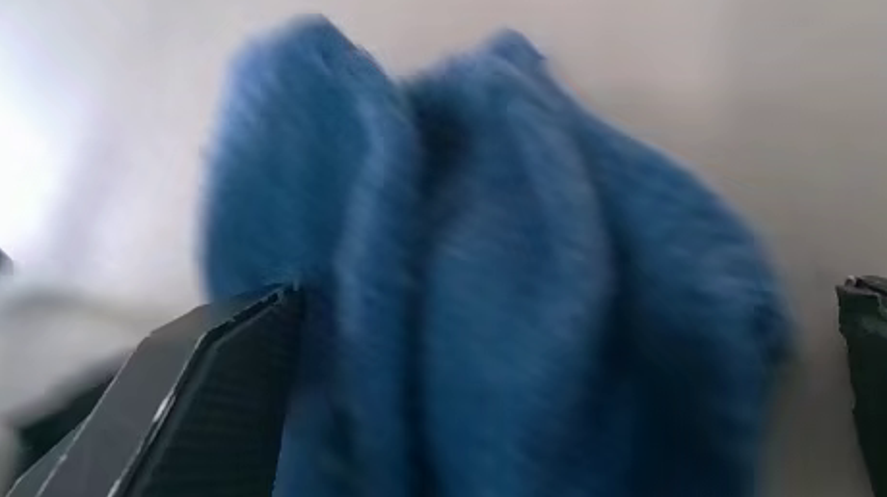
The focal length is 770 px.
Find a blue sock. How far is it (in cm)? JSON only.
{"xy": [488, 386], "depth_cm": 8.5}
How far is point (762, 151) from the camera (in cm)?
11.4
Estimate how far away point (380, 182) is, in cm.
9.4
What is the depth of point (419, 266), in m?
0.093
